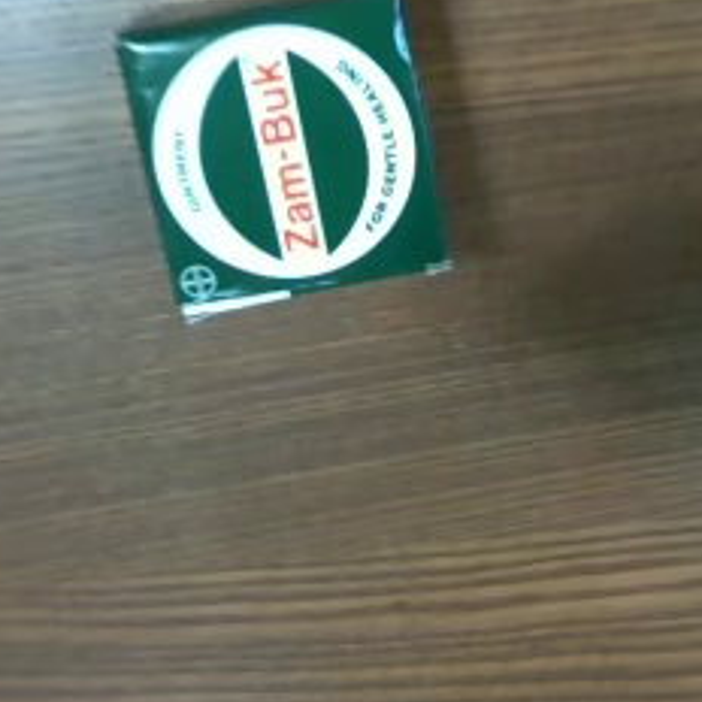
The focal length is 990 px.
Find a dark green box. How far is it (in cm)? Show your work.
Position in the image: (270, 86)
Edges: (260, 8), (314, 287)
Span in the image = sqrt((314 - 260)**2 + (287 - 8)**2) = 284 px
Actual span ~ 6.3 cm
Distance from the camera = focal length * actual span / span in the image = 990 * 6.3 / 284 = 22.0 cm
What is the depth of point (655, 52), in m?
0.24
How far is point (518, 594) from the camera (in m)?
0.28
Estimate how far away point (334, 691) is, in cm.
28.6
